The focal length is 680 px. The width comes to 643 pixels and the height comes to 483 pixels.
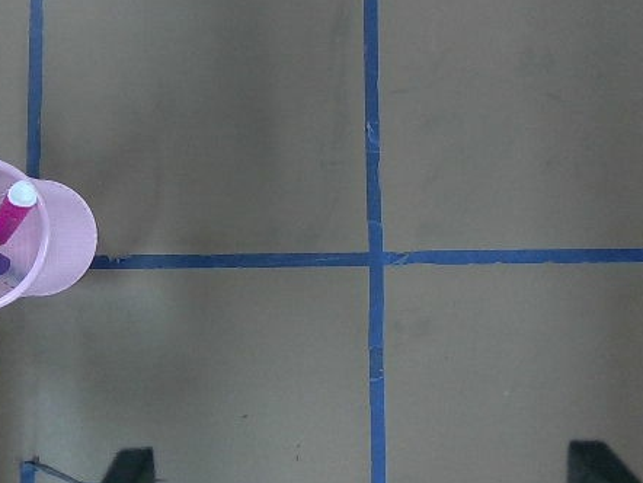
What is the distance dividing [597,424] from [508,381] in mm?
68

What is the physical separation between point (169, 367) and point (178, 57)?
0.223 metres

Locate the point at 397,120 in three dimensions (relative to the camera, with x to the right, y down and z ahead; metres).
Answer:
(0.055, -0.087, 0.485)

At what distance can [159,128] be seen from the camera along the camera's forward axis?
0.484 metres

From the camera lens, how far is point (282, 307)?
48.2 cm

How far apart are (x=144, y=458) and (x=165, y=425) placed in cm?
35.5

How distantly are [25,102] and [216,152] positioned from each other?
0.144 meters

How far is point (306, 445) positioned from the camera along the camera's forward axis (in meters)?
0.481

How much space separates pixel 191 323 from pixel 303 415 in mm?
102

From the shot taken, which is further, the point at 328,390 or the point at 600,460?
the point at 328,390

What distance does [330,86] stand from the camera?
19.10 inches

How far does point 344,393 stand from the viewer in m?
0.482

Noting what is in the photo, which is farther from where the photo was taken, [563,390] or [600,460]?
[563,390]

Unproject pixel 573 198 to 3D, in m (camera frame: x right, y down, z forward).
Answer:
(0.180, -0.031, 0.485)

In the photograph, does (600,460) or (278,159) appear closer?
(600,460)

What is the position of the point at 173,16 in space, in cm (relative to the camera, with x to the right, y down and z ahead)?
(-10.7, -16.4, 48.5)

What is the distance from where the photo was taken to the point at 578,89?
0.486 metres

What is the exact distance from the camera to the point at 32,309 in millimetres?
481

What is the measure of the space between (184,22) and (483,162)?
23.9 cm

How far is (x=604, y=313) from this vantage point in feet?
1.587

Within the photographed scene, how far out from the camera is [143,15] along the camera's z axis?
0.485 meters
